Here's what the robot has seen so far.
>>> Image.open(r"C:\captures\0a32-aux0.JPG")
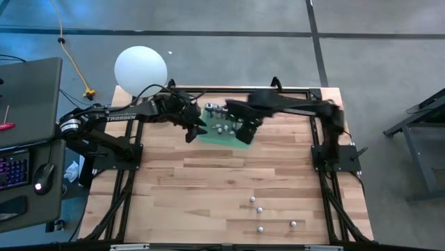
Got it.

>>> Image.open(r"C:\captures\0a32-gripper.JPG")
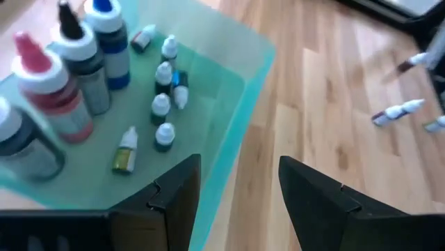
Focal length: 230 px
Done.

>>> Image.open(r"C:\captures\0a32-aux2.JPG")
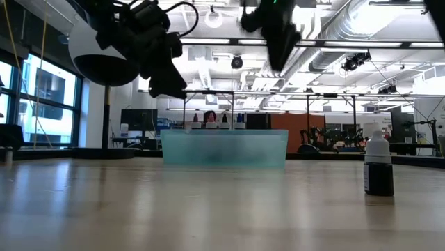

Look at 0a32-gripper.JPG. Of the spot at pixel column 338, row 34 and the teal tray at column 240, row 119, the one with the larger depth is the spot at pixel column 338, row 34.
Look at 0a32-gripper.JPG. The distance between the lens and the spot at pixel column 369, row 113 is 380 mm.
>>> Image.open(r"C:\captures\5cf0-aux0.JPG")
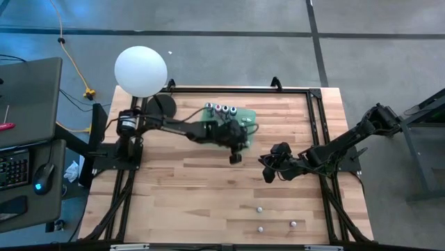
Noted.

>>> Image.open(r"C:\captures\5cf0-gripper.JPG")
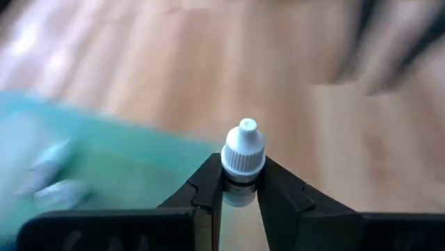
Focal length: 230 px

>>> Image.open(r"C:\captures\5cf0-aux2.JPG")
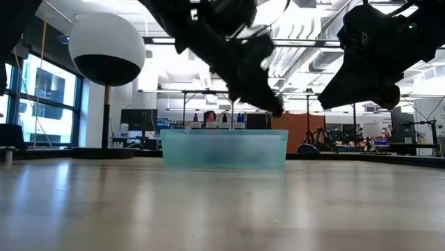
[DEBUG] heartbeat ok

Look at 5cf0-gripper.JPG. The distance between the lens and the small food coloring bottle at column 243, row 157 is 82 mm.
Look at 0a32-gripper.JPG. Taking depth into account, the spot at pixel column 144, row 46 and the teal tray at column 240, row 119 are 154 mm apart.
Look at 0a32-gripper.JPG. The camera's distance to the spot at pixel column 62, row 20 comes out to 154 mm.
